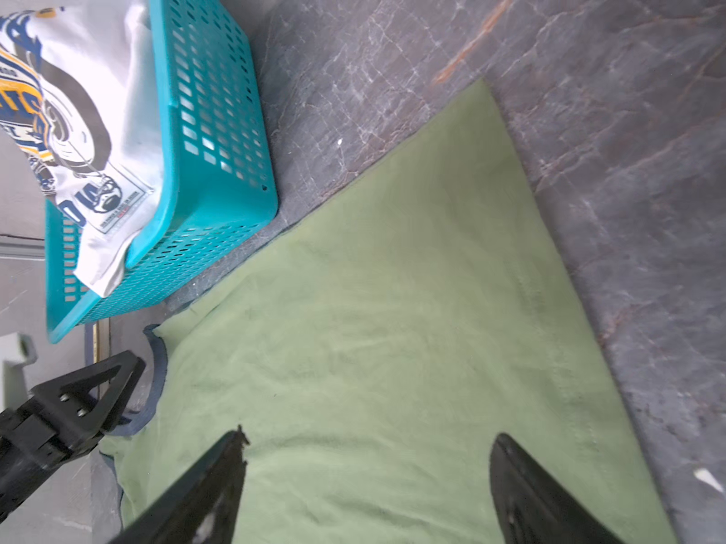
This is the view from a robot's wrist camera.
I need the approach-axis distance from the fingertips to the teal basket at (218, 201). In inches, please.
5.8 in
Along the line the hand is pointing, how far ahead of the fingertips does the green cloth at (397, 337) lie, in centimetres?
9.8 cm
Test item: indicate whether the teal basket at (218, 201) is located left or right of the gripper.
left
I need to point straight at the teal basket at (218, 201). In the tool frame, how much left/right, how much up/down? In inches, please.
left 4.3 in; up 1.4 in
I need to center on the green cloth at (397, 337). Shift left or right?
right
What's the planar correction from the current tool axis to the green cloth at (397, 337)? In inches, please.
right 0.6 in; down 1.4 in
